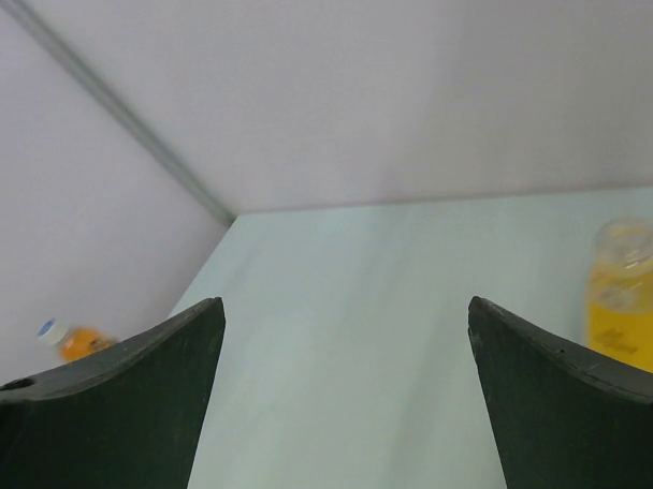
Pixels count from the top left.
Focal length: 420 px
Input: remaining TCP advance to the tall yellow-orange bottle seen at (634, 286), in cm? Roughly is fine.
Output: 5cm
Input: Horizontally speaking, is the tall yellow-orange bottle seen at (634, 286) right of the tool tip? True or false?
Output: true
